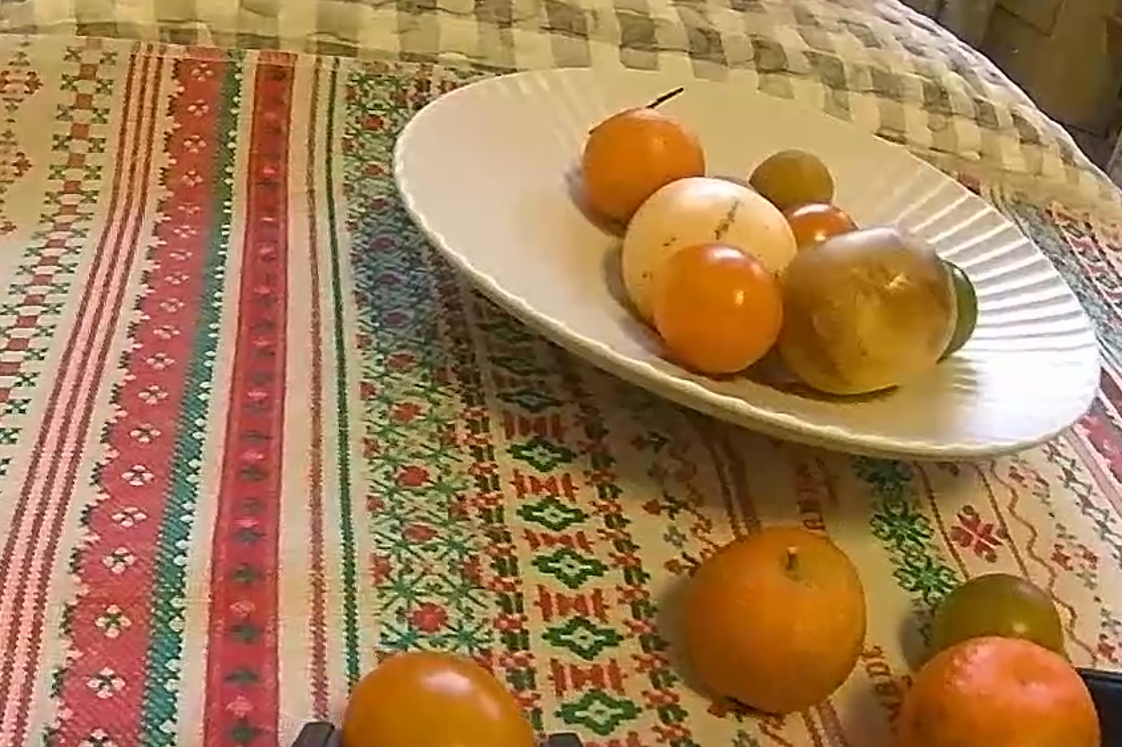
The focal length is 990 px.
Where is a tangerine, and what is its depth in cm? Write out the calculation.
Location: (775, 618)
Edges: (772, 524), (772, 714)
Size in the image = 714 - 524 = 190 px
Physical size ≈ 3.8 cm
Distance = focal length * physical size / size in the image = 990 * 3.8 / 190 = 19.8 cm
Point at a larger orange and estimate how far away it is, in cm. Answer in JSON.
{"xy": [995, 731], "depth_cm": 15.7}
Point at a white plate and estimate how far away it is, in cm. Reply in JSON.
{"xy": [509, 186], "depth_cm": 28.5}
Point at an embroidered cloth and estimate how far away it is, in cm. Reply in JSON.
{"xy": [150, 439], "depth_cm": 23.3}
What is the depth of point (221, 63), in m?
0.33
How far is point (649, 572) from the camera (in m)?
0.22
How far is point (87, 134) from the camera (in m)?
0.32
